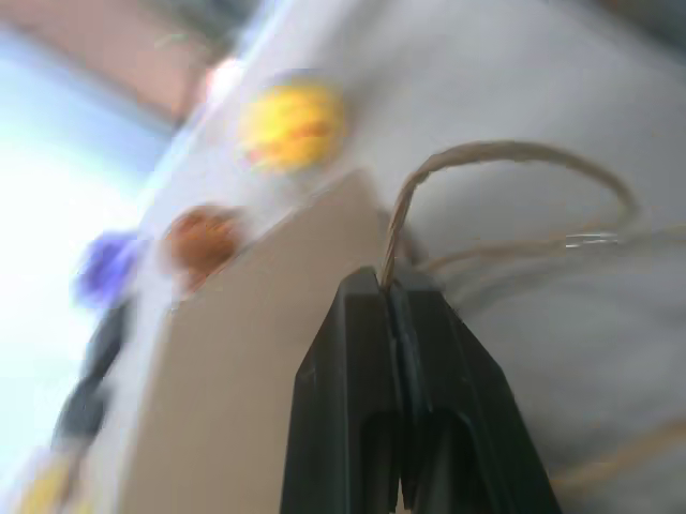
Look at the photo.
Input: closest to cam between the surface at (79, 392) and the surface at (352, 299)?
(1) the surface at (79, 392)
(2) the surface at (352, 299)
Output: 2
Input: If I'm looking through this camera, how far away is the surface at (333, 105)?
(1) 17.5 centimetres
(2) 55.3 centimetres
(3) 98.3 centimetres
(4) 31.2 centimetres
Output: 4
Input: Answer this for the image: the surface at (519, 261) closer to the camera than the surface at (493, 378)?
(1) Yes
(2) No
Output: 2
